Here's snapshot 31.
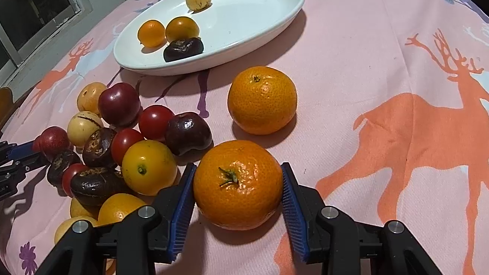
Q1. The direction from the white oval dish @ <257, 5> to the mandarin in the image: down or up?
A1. Down.

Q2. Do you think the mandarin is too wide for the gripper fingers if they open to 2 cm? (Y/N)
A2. Y.

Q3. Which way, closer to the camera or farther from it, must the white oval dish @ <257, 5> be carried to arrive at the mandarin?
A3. Closer.

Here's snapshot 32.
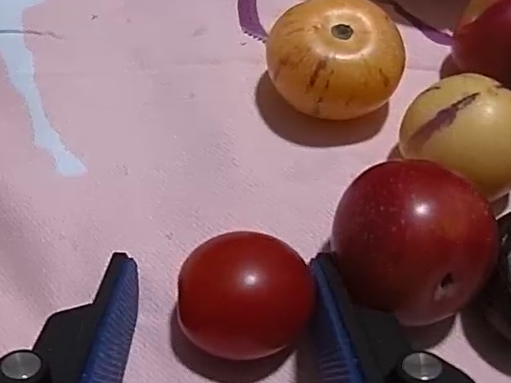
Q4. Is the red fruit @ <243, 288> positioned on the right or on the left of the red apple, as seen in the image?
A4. Left.

